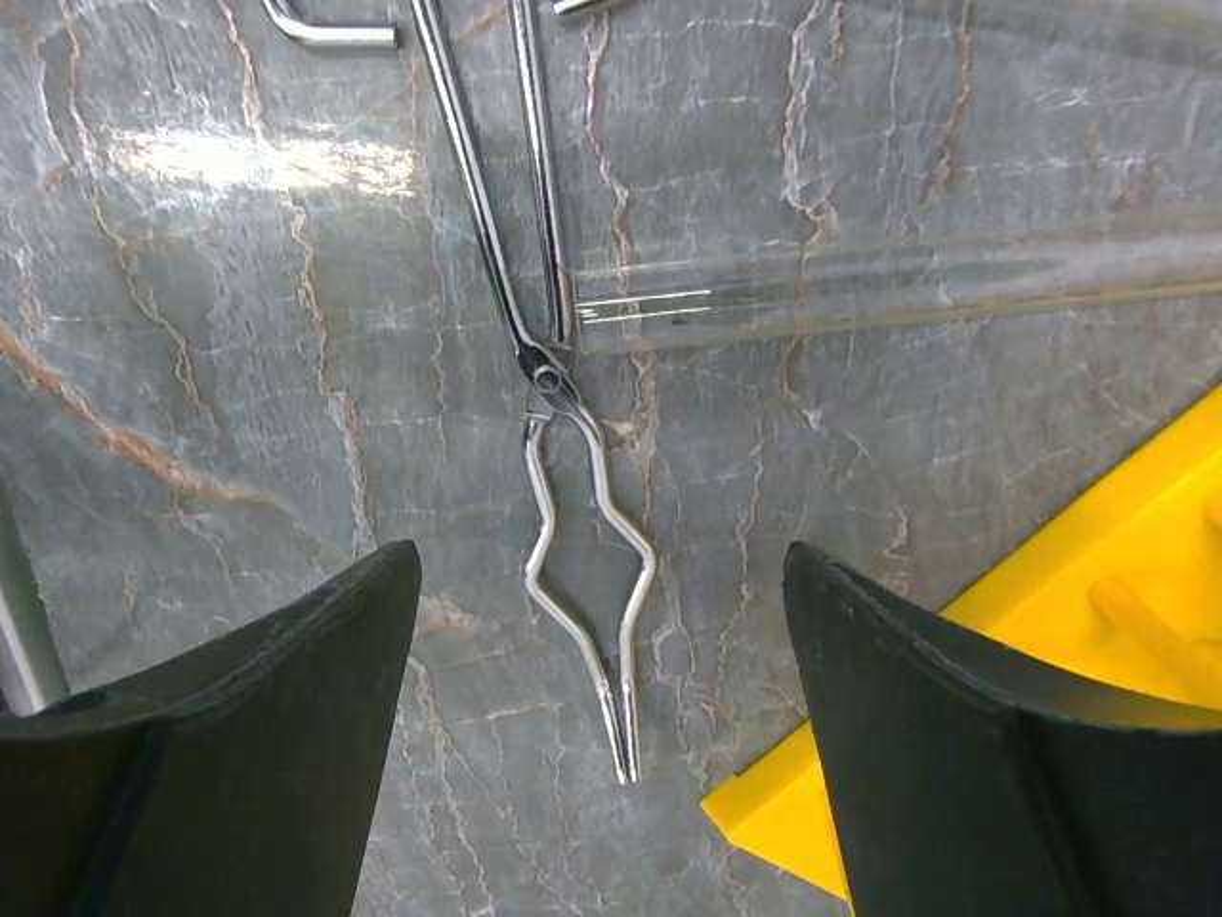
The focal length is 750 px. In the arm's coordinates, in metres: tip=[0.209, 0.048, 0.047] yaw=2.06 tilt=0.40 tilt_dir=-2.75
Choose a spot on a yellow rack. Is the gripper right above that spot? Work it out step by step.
Yellow rack: pixel (1070, 650)
Where the gripper would land: (592, 474)
Gap right in the picture ≈ 0.124 m
Gap up in the picture ≈ -0.047 m
Picture right, in the arm's axes = (cos(yaw), sin(yaw)) = (cos(2.06), sin(2.06)) = (-0.470, 0.883)
Picture up, in the arm's axes = (-sin(yaw), cos(yaw)) = (-0.883, -0.470)
Move = gap right × picture right + gap up × picture up = 0.124 × (-0.470, 0.883) + (-0.047) × (-0.883, -0.470) = (-0.017, 0.132) m
New position = tip + move = (0.209, 0.048) + (-0.017, 0.132) = (0.192, 0.180) m
Length of the move = √((-0.017)² + 0.132²) = 0.133 m
Lined up (within 0.02 m)? 0.133 ≥ 0.02, so no
